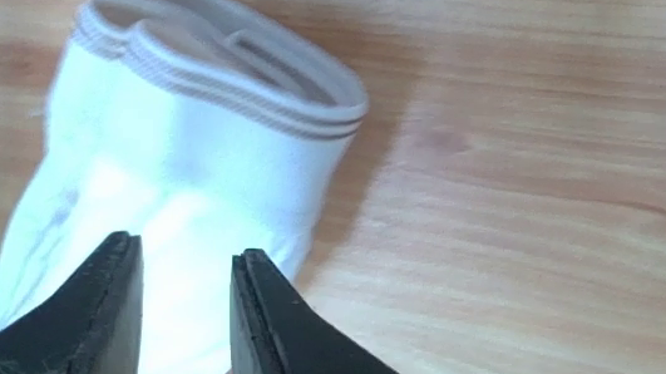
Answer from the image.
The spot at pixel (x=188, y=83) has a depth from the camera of 7.6 inches.
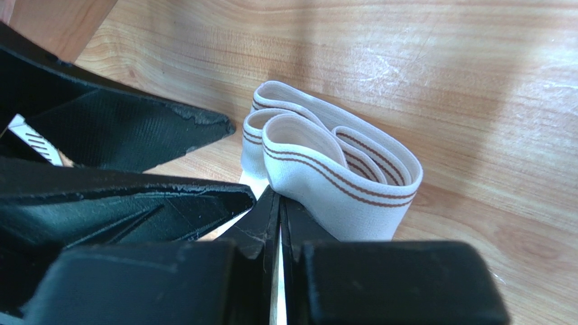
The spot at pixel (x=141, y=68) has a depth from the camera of 7.3 inches.
